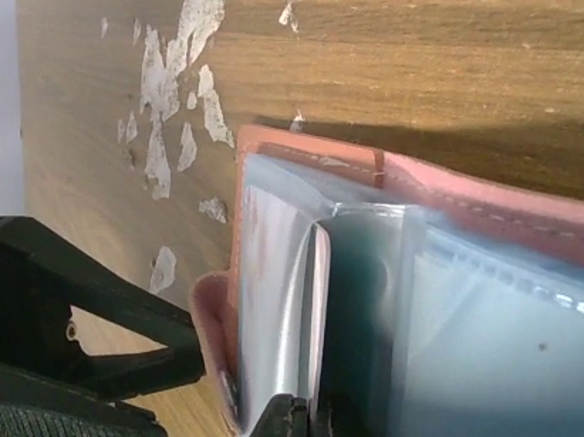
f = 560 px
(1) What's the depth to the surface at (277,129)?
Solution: In camera coordinates, the surface at (277,129) has a depth of 0.128 metres.
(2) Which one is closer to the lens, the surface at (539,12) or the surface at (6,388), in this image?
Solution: Of the surface at (539,12) and the surface at (6,388), nearest the camera position is the surface at (539,12).
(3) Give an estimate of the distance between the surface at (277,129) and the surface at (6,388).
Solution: Between the surface at (277,129) and the surface at (6,388), the distance is 0.081 metres.
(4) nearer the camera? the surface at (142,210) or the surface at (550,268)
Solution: Of the surface at (142,210) and the surface at (550,268), the camera is closer to the surface at (550,268).
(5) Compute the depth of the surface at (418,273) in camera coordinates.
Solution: Relative to the camera, the surface at (418,273) sits at a depth of 0.082 metres.
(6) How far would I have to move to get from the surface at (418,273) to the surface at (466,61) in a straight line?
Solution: Going straight from the surface at (418,273) to the surface at (466,61) covers 0.032 metres.
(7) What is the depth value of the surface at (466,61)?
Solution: Along the camera's viewing axis, the surface at (466,61) is 0.082 metres out.
